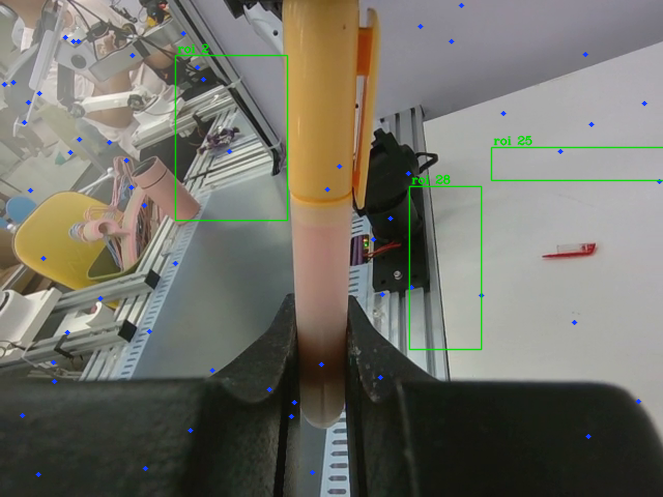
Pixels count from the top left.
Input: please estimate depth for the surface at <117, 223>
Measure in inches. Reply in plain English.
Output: I'd estimate 55.1 in.
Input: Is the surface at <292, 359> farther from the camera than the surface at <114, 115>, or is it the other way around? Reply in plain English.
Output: I think the surface at <114, 115>.
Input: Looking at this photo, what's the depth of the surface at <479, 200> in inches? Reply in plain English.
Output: Approximately 21.0 in.
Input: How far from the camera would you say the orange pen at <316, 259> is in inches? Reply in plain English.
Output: 3.6 in.
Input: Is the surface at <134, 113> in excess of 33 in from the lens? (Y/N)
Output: Y
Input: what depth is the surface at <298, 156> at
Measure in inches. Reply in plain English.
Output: I'd say 3.1 in.
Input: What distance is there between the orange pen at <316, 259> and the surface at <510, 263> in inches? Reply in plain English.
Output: Around 16.3 in.
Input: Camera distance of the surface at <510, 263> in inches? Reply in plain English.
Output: Around 17.8 in.
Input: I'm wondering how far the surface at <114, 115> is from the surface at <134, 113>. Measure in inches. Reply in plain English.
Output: Roughly 7.1 in.
